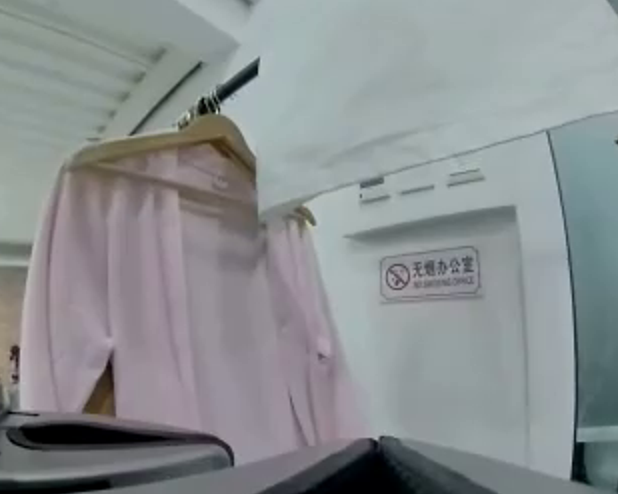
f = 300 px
The surface at 477,129 lies at a distance from the surface at 509,395 of about 57 cm.
Seen from the camera, the surface at 503,159 lies at a depth of 55 cm.
Of the surface at 479,299 and the surface at 153,287, the one in front from the camera's view is the surface at 153,287.
The distance from the camera to the surface at 477,129 is 21 cm.
In terms of distance to the camera, between the surface at 509,395 and the surface at 141,61 the larger belongs to the surface at 141,61.
Going straight from the surface at 153,287 to the surface at 479,299 covers 60 cm.
Measured in 3D, the distance from the surface at 141,61 to the surface at 203,77 is 59 cm.
